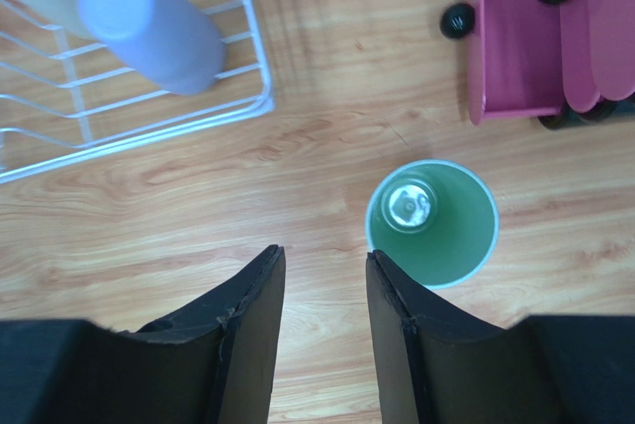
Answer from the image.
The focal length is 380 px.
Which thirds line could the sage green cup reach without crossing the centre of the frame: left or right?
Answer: right
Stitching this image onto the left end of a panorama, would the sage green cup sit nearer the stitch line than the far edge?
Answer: yes
